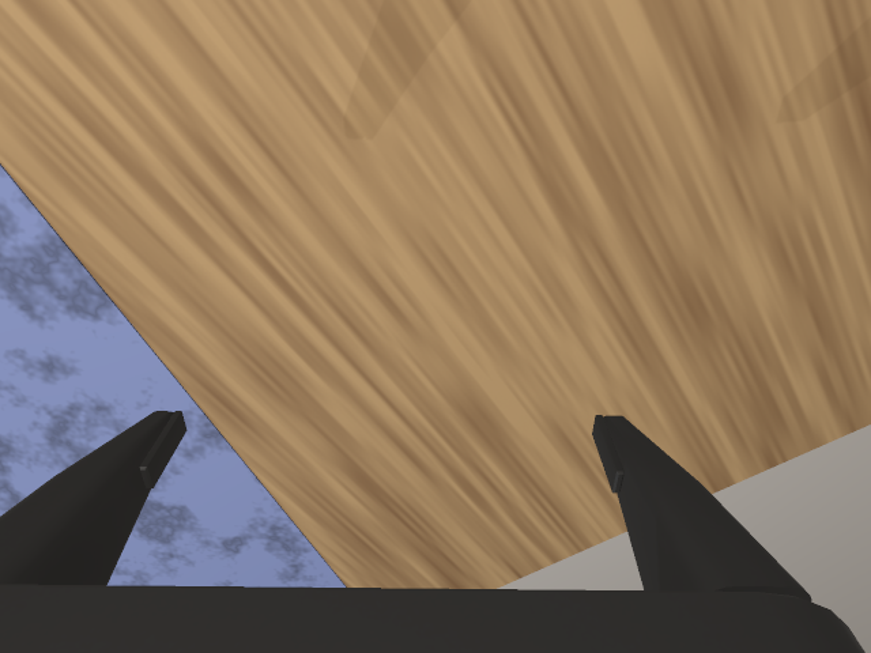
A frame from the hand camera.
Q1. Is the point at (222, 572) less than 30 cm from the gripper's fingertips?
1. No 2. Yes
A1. 2

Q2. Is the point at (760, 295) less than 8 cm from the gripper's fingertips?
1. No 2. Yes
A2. 1

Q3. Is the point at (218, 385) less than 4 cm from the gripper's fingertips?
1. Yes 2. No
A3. 2

